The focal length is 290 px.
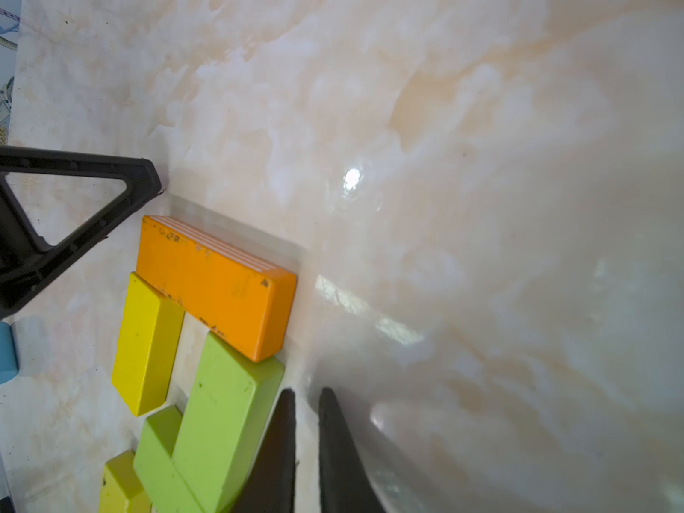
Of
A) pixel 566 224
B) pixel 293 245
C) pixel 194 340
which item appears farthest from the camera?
pixel 194 340

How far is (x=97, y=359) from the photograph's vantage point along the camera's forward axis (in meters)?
0.18

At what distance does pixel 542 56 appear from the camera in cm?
7.1

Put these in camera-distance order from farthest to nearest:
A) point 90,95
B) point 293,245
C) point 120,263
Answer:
point 90,95 → point 120,263 → point 293,245

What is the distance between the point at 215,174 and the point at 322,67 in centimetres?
6.2

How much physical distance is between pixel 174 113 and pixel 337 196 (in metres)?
0.11

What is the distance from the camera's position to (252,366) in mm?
99

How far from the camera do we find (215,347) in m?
0.10

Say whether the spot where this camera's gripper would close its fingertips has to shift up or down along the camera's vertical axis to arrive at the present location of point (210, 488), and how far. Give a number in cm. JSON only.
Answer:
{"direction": "down", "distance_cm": 3.3}

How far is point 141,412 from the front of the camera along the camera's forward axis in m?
0.13

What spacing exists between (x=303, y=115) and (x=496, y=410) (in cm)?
10.1

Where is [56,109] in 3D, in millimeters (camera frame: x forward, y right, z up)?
(222, -250, 119)

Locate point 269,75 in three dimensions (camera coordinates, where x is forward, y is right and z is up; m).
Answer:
(0.109, -0.029, 0.067)

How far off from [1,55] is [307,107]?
0.50 metres

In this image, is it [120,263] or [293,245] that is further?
[120,263]

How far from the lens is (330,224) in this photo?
0.318 ft

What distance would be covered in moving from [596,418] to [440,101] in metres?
0.08

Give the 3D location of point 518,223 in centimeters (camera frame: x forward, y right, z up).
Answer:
(7.4, 4.2, 0.7)

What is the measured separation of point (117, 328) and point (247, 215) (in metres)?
0.13

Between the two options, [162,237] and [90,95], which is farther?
[90,95]

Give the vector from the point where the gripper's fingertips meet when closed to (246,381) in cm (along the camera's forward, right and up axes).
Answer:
(-0.1, -2.3, 0.9)

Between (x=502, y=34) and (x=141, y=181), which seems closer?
(x=502, y=34)

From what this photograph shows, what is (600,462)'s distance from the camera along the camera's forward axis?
68 millimetres

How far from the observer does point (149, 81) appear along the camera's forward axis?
0.490 ft

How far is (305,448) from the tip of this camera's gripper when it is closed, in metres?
0.02

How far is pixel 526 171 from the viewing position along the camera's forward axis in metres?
0.07

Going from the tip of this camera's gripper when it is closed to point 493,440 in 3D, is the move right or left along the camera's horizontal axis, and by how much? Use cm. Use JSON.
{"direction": "right", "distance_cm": 4.7}
